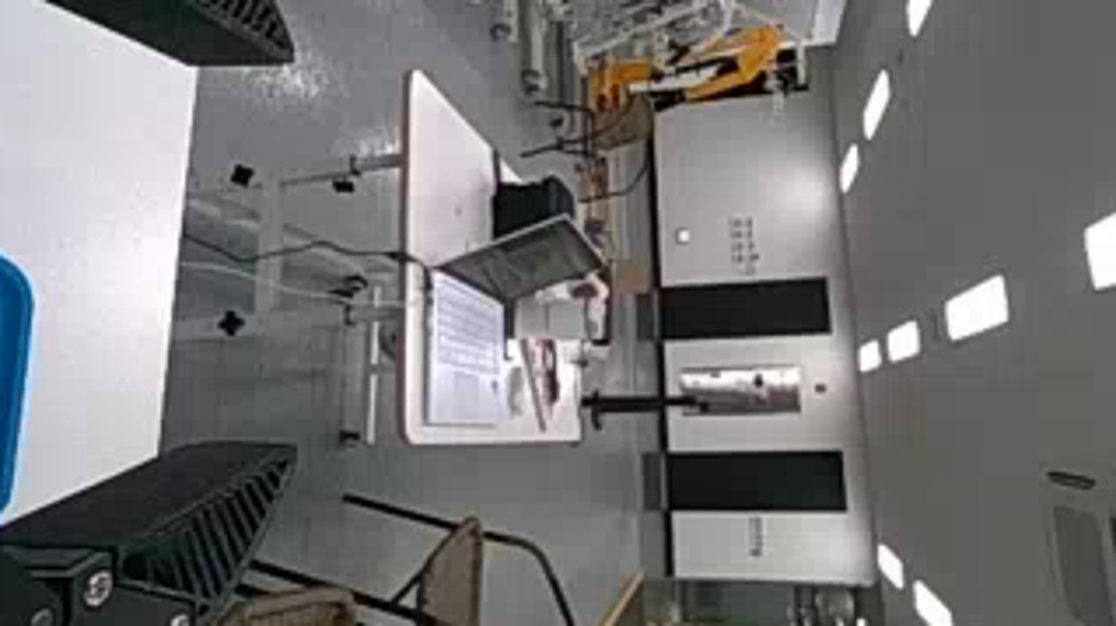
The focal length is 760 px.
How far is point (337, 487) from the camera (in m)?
2.254
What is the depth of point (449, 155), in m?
1.360
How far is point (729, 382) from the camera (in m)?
8.741
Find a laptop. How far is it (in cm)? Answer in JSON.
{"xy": [547, 257], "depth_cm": 133.6}
